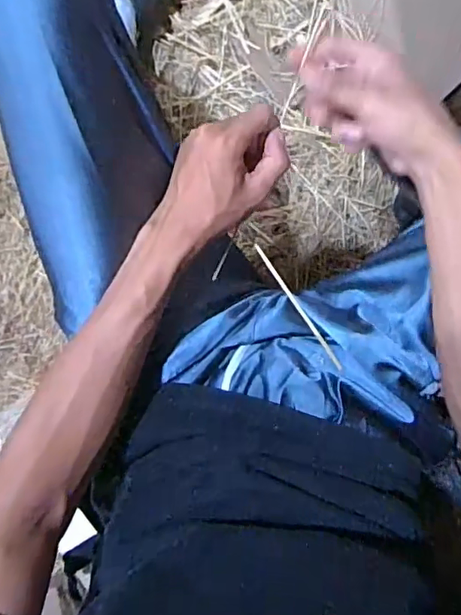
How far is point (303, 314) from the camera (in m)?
0.468
